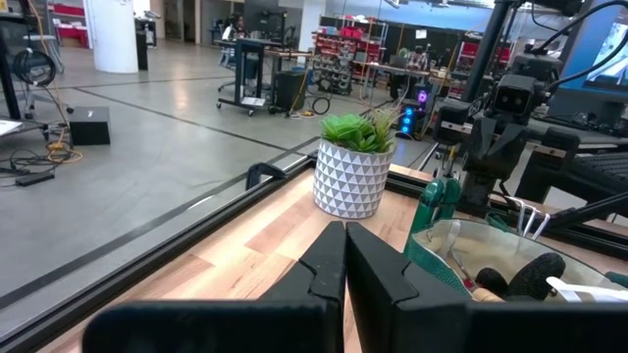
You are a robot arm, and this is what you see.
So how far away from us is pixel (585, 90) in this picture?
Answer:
about 2.7ft
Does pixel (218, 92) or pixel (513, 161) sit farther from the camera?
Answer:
pixel (218, 92)
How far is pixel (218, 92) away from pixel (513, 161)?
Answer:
about 16.4ft
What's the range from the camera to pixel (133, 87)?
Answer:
about 15.3ft
